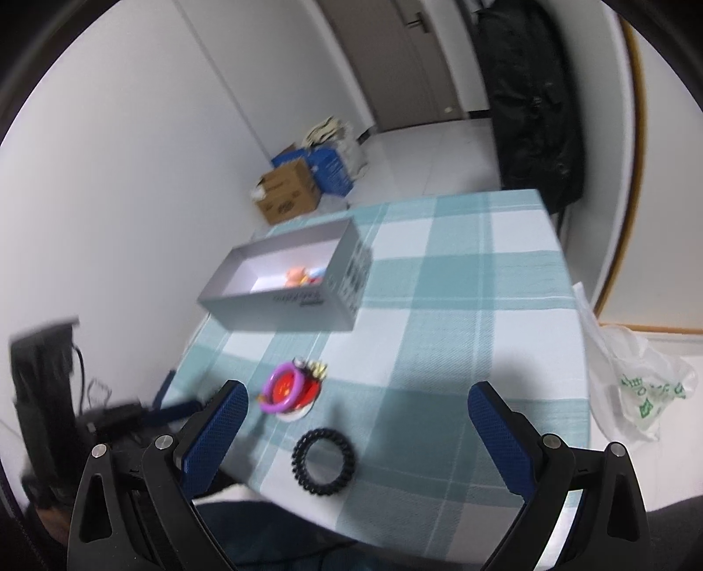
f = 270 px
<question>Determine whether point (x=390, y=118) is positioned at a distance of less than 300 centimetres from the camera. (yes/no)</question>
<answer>Yes.</answer>
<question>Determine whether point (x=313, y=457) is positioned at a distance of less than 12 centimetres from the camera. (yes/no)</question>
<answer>No.</answer>
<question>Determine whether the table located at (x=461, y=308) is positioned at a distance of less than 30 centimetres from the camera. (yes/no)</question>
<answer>Yes.</answer>
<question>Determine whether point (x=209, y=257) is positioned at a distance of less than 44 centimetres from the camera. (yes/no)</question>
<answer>No.</answer>
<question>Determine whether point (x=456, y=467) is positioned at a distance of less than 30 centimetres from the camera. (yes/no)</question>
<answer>Yes.</answer>
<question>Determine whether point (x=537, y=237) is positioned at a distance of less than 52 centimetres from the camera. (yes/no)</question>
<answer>Yes.</answer>
